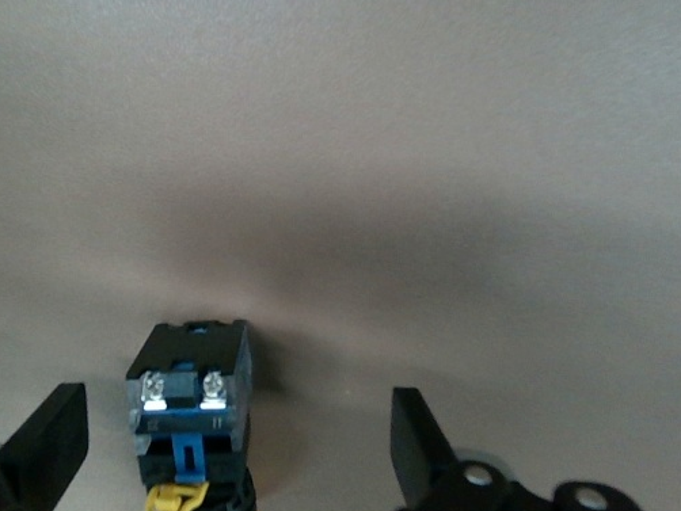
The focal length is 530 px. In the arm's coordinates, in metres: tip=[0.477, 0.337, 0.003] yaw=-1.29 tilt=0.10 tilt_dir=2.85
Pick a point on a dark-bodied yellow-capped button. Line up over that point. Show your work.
Dark-bodied yellow-capped button: at (187, 403)
Where the gripper would land: (244, 399)
Error right in the image ≈ -0.013 m
Error up in the image ≈ 0.012 m
Image right, in the arm's axes = (cos(yaw), sin(yaw)) = (cos(-1.29), sin(-1.29)) = (0.277, -0.961)
Image up, in the arm's axes = (-sin(yaw), cos(yaw)) = (0.961, 0.277)
Move = error right × image right + error up × image up = -0.013 × (0.277, -0.961) + 0.012 × (0.961, 0.277) = (0.008, 0.016) m
New position = tip + move = (0.477, 0.337) + (0.008, 0.016) = (0.485, 0.353) m
Distance to move = √(0.008² + 0.016²) = 0.018 m
Lined up before moving (within 0.02 m)? 0.018 < 0.02, so yes
